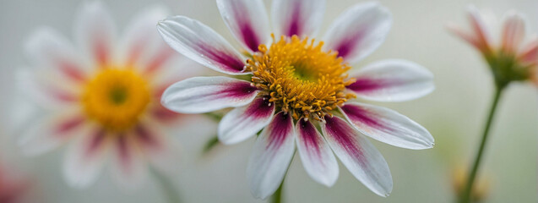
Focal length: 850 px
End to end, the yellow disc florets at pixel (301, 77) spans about 1.9cm.
